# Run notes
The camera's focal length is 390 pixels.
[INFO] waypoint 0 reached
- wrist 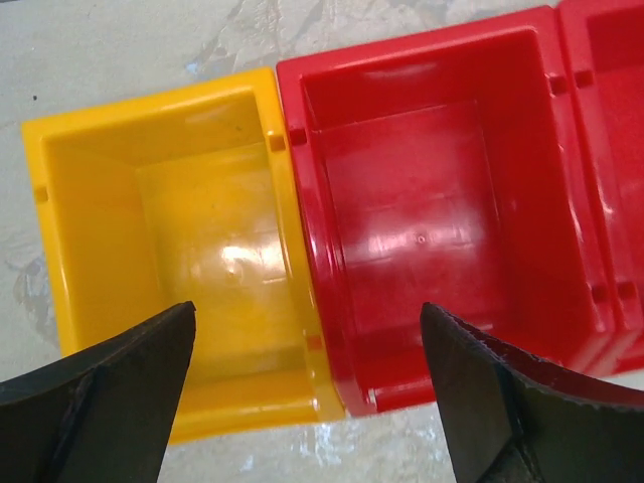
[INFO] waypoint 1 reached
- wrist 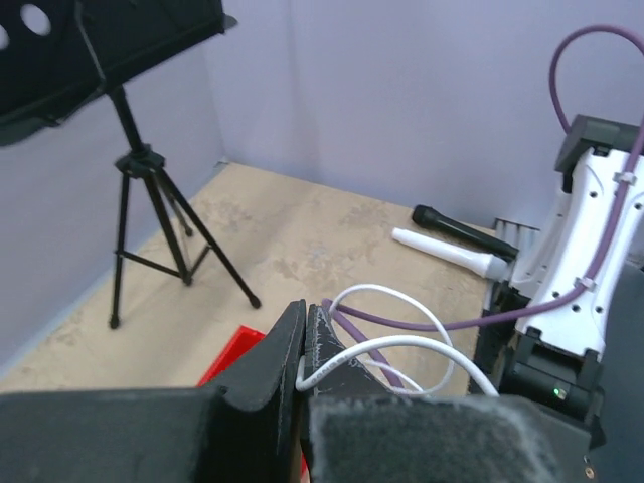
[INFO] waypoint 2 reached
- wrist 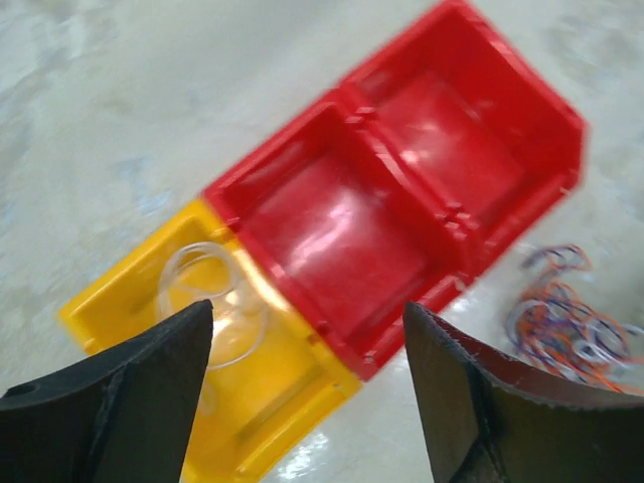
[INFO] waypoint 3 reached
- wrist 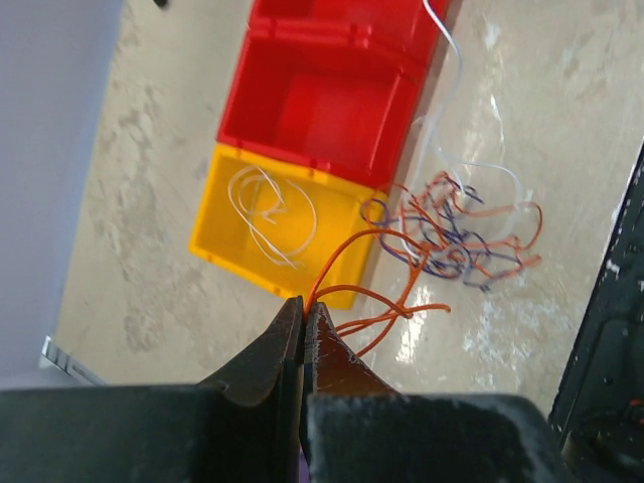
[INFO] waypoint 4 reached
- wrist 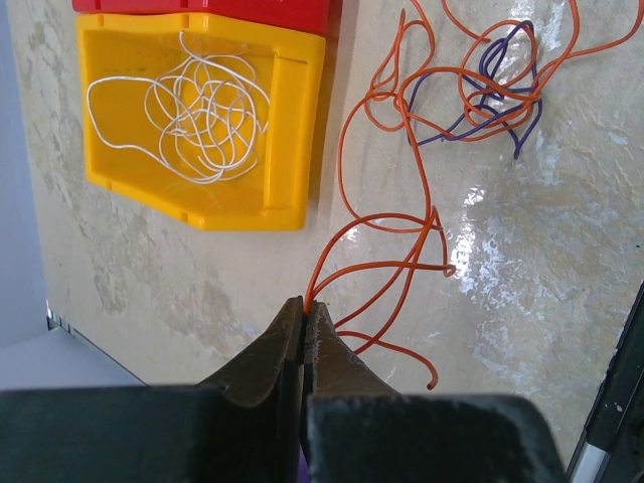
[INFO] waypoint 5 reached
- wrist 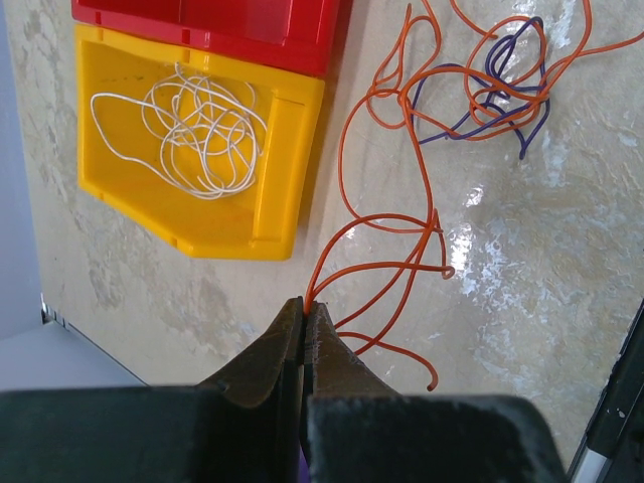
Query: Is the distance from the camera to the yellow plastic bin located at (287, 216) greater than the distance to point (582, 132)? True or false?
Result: True
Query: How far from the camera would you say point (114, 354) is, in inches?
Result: 20.5 inches
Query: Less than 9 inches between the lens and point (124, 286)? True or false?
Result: False
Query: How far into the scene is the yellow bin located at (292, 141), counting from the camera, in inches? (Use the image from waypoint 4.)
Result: 9.6 inches
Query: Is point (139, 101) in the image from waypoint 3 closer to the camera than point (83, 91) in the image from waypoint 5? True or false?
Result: False
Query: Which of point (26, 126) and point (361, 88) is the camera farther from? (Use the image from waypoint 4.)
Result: Point (26, 126)
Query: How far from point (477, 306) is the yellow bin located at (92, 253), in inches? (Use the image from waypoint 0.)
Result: 8.4 inches
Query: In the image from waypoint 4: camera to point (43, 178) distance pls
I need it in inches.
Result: 21.2 inches
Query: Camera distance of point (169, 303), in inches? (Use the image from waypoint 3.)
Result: 21.2 inches
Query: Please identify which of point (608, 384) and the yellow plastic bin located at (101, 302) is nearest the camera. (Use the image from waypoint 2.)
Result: The yellow plastic bin located at (101, 302)
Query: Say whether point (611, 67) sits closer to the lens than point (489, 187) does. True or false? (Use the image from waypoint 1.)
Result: True
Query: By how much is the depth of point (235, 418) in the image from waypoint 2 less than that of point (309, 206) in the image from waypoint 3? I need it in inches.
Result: 4.8 inches
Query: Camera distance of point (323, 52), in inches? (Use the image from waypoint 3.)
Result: 14.8 inches
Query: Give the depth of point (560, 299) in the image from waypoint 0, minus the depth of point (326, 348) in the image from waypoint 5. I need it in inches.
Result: 3.5 inches
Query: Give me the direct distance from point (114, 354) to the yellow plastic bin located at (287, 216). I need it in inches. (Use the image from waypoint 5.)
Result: 16.0 inches
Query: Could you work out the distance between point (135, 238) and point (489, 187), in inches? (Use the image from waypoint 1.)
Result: 30.6 inches
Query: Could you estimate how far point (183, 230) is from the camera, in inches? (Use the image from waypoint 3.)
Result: 20.9 inches
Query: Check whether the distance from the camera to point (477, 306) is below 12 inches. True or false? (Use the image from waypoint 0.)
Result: True
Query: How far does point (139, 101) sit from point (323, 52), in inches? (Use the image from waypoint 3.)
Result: 13.6 inches
